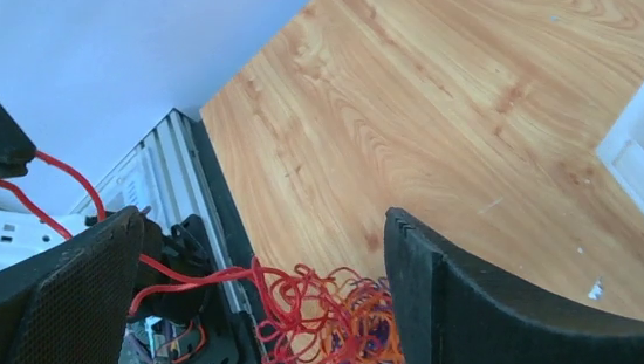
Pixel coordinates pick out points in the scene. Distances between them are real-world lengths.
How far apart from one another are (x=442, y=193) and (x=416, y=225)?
0.316m

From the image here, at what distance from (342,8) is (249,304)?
362 millimetres

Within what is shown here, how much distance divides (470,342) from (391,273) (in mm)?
56

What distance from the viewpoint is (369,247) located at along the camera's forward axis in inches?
17.92

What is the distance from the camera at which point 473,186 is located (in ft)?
1.379

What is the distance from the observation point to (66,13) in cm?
58.4

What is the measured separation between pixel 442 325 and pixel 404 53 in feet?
1.497

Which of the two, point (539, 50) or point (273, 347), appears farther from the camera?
point (273, 347)

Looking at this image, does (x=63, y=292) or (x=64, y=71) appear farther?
(x=64, y=71)

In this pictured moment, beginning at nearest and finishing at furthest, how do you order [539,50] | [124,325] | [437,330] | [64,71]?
1. [437,330]
2. [124,325]
3. [539,50]
4. [64,71]

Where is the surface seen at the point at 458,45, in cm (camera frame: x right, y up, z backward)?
(13.0, 13.2, -48.6)

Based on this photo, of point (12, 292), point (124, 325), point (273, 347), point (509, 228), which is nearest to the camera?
point (12, 292)

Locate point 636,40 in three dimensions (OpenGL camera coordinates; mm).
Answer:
(238, 108, -392)

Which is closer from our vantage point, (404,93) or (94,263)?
(94,263)

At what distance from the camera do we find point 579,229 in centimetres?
36.4

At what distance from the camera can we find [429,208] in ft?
1.430

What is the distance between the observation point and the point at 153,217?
650mm

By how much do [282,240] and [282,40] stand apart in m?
0.282

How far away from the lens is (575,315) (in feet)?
0.245

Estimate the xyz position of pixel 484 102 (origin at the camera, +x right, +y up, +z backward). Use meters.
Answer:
(0.141, 0.070, -0.446)

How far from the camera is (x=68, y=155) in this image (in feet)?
2.359

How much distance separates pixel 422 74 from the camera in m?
0.498

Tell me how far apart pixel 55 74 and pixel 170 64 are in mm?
150
